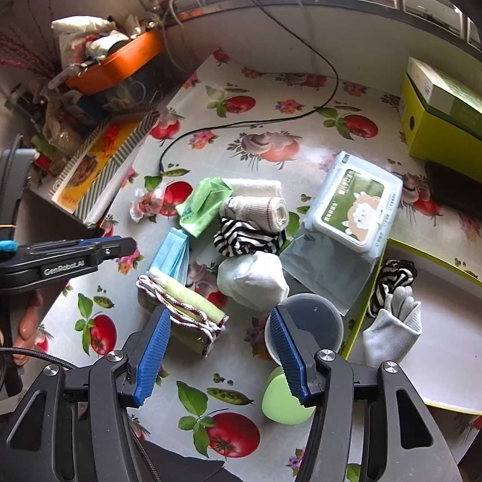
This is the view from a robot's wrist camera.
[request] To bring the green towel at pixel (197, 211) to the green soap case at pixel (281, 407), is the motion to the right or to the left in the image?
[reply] Right.
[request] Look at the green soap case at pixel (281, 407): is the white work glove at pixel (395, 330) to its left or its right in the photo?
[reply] Right.
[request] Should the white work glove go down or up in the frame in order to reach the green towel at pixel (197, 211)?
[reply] Up.
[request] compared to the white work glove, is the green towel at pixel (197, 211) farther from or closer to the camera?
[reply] Farther.
